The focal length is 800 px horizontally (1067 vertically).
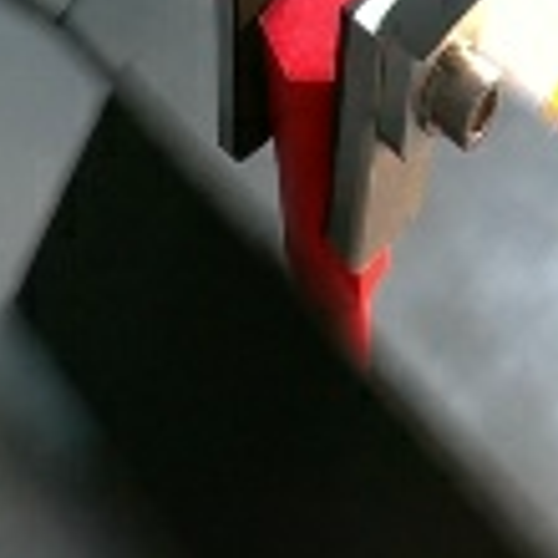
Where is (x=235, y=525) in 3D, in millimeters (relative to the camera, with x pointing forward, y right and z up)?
(146, -8, -34)

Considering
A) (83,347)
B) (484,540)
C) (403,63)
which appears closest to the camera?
(403,63)

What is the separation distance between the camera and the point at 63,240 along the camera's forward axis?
0.174 m

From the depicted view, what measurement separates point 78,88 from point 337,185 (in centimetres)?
32.1

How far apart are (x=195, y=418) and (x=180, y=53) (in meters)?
0.371

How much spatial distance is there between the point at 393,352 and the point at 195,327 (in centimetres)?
24.5

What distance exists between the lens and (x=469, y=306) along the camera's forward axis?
406mm

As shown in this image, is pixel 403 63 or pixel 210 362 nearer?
pixel 403 63

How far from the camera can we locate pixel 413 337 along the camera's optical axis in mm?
394

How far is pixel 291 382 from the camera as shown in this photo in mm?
144

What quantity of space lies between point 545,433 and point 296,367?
258mm

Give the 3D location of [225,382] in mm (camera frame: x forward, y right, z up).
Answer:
(150, -10, -15)

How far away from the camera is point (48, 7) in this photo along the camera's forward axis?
492mm

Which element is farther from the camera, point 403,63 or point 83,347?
point 83,347

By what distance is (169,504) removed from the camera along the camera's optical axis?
15.3cm

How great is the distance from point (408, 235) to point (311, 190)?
300 mm

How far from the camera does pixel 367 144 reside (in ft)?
0.379

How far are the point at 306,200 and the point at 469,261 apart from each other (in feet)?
0.988

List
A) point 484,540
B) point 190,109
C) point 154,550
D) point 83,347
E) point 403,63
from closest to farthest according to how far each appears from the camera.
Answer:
1. point 403,63
2. point 484,540
3. point 154,550
4. point 83,347
5. point 190,109

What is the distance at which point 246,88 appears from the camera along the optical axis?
13.6 centimetres

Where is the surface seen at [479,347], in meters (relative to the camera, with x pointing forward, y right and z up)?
(0.392, 0.098, -0.026)

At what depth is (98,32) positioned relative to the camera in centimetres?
50.5
